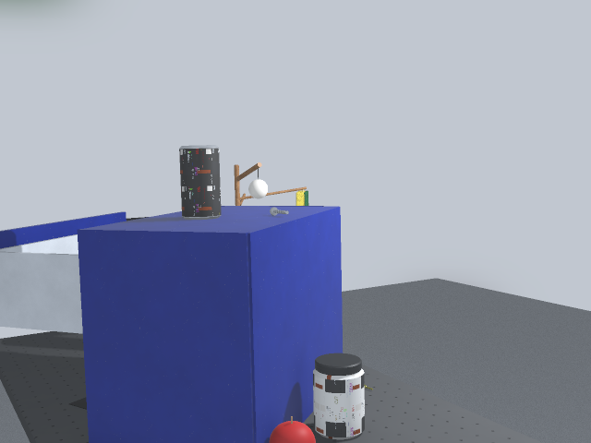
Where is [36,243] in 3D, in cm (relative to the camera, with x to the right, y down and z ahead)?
(-46.0, 3.9, 121.7)

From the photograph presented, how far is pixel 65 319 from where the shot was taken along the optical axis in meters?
1.07

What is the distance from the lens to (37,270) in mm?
1079

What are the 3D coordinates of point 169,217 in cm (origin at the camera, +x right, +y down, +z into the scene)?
(-21.8, -0.7, 119.4)

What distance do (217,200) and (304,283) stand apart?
199 millimetres

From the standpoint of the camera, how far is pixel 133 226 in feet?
3.45

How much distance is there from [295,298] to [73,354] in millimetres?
708

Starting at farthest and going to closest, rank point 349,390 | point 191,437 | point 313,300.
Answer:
point 313,300
point 349,390
point 191,437

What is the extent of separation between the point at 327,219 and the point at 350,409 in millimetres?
350

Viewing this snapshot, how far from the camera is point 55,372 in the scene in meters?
1.44

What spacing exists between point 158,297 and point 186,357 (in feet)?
0.31

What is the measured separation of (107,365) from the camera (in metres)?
1.03

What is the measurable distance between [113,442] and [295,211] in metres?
0.49

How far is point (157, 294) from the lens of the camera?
987 mm

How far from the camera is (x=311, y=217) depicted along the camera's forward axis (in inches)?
46.28

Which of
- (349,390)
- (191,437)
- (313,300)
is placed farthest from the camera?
(313,300)

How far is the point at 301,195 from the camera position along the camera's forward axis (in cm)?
165.0

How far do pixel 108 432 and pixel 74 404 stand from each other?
0.24m

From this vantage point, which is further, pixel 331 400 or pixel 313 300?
pixel 313 300

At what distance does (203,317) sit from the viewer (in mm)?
964

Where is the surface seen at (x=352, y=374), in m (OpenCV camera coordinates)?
(0.088, 0.237, 1.075)

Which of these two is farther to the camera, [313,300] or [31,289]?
[313,300]
